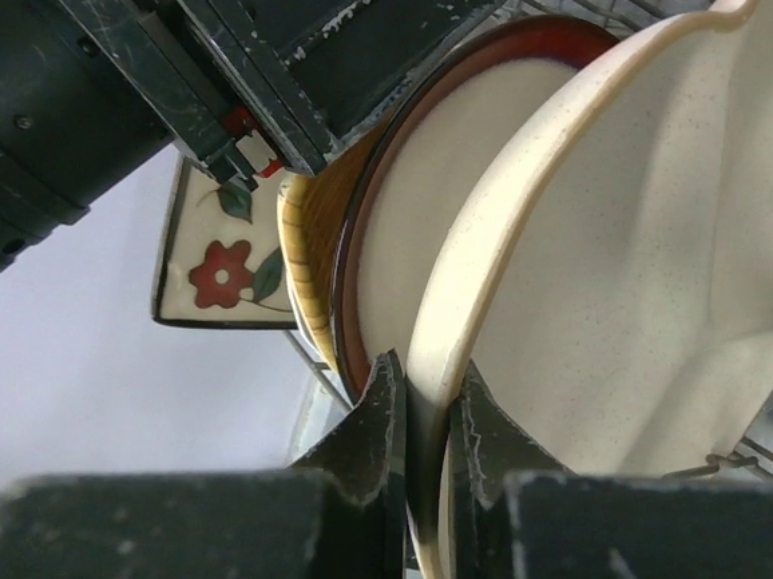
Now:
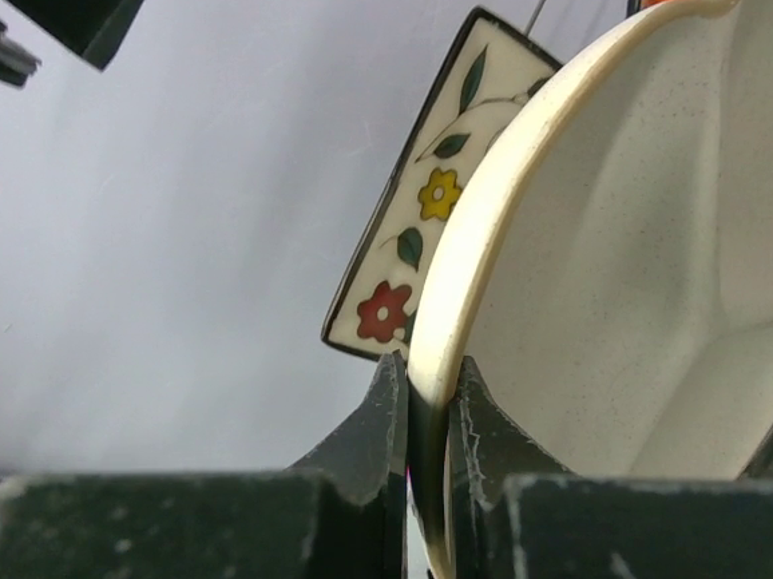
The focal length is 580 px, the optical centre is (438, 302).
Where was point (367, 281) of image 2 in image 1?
[192, 246]
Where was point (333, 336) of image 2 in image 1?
[167, 313]
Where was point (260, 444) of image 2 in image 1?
[151, 420]
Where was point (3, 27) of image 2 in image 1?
moved
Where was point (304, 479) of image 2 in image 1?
on the gripper
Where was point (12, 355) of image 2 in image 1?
out of view
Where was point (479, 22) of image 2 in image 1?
out of view
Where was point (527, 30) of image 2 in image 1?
out of view
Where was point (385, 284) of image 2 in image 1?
[216, 245]
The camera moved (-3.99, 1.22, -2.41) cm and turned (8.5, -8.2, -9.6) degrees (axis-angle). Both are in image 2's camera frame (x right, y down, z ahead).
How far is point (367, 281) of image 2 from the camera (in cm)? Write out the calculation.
In image 1: (192, 246)
Lens distortion: small
Corrected for the turn = (192, 246) rotated by (-8.5, 8.2, 9.6) degrees = (291, 301)
Shift in x = 291 - 367 = -76 px
Pixels from centre = 291 - 438 = -147 px
Depth = (focal length * move right - pixels from centre * move ahead) / shift = (580 * (-3.99) - (-147) * (-2.41)) / (-76) = (-2314.2 - 354.27) / (-76) = -2668.47 / (-76) = 35.1 cm
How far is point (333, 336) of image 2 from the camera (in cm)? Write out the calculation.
In image 1: (167, 313)
Lens distortion: small
Corrected for the turn = (167, 313) rotated by (-8.5, 8.2, 9.6) degrees = (255, 360)
Shift in x = 255 - 333 = -78 px
Pixels from centre = 255 - 438 = -183 px
Depth = (focal length * move right - pixels from centre * move ahead) / shift = (580 * (-3.99) - (-183) * (-2.41)) / (-78) = (-2314.2 - 441.03) / (-78) = -2755.23 / (-78) = 35.3 cm
